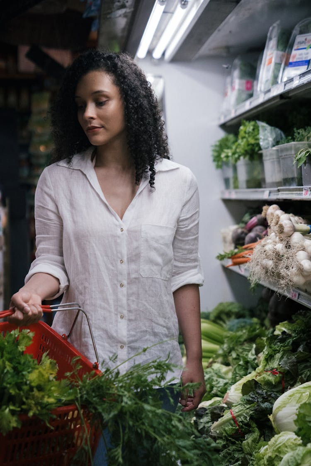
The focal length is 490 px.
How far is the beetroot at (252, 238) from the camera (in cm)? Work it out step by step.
Edge pixels: (244, 240), (262, 235)
Real size ≈ 14.1 cm
Size in pixels = √((262 - 244)² + (240 - 235)²) = 19 px
Distance from the camera = focal length · real size / size in pixels = 490 · 14.1 / 19 = 363.6 cm
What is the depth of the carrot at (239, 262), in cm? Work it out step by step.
Edge pixels: (226, 265), (248, 261)
Real size ≈ 16.6 cm
Size in pixels = √((248 - 226)² + (265 - 261)²) = 22 px
Distance from the camera = focal length · real size / size in pixels = 490 · 16.6 / 22 = 369.7 cm
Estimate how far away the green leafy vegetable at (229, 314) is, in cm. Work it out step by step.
Edge pixels: (210, 320), (247, 309)
Real size ≈ 34.1 cm
Size in pixels = √((247 - 210)² + (320 - 309)²) = 39 px
Distance from the camera = focal length · real size / size in pixels = 490 · 34.1 / 39 = 428.4 cm
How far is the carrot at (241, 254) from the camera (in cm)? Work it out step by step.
Edge pixels: (232, 255), (252, 253)
Real size ≈ 14.5 cm
Size in pixels = √((252 - 232)² + (255 - 253)²) = 20 px
Distance from the camera = focal length · real size / size in pixels = 490 · 14.5 / 20 = 355.2 cm
